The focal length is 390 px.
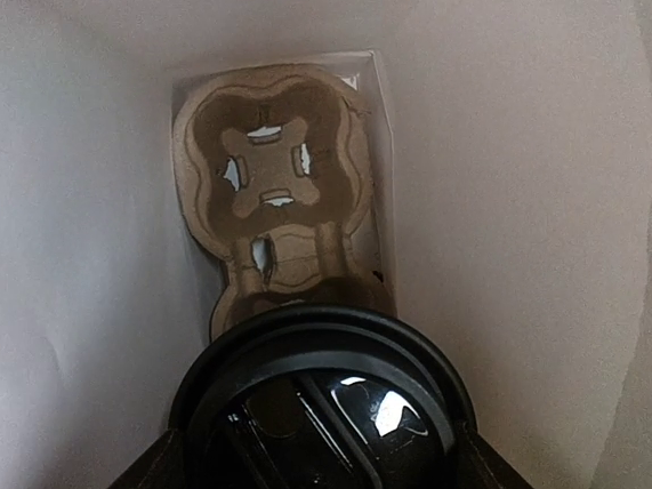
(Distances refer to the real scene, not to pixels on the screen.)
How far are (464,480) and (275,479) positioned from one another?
0.153ft

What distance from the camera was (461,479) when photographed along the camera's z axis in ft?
0.266

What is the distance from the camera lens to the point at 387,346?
9.5cm

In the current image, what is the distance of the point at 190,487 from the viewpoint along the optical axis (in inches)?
3.20

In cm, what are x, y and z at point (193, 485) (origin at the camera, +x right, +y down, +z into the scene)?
(-3.3, 6.0, 8.2)

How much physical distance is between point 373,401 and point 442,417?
0.059 ft

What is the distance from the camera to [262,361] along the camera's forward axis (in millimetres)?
86

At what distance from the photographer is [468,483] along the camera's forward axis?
77 millimetres

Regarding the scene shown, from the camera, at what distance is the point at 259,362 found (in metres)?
0.086

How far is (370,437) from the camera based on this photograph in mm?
86

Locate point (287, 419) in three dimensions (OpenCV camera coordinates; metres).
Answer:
(-0.009, 0.042, 0.086)

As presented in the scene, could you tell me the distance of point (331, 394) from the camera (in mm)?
87

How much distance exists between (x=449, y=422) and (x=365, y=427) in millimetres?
21

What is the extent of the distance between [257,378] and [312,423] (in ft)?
0.056

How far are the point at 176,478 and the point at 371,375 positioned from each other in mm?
55

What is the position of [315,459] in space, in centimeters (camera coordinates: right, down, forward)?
(-0.2, 5.2, 8.5)

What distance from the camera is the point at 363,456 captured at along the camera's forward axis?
0.086 m
